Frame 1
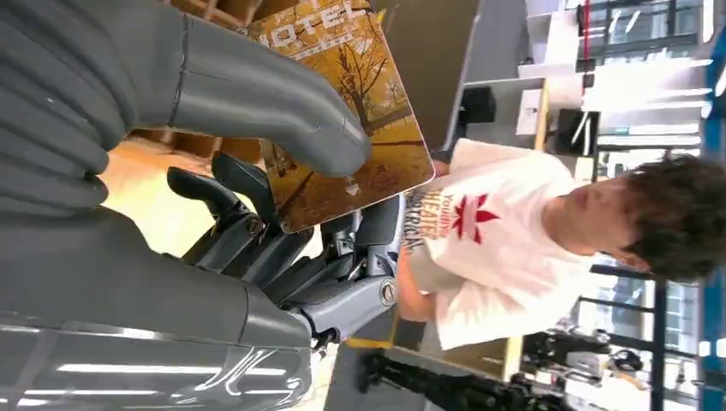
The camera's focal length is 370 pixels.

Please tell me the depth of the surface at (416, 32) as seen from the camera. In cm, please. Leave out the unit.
36.7
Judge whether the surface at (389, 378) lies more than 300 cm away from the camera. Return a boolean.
False
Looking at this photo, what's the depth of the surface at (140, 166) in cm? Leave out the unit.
33.8
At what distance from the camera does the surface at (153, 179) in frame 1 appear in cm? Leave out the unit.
34.9
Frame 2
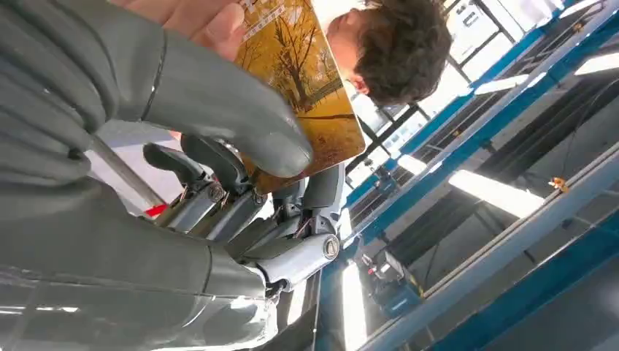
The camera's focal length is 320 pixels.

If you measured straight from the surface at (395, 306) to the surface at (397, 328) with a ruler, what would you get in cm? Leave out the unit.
26.6
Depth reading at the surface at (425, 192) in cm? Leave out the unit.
424.9
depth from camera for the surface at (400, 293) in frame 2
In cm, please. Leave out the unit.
205.2
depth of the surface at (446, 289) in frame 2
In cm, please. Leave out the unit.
218.0
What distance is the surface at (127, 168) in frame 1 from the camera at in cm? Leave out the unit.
33.0
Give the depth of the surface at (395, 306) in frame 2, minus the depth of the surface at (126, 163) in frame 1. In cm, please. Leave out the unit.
170.6
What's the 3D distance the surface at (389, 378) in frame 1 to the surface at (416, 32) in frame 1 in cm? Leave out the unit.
199.0
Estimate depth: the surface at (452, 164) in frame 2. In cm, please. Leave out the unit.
416.7
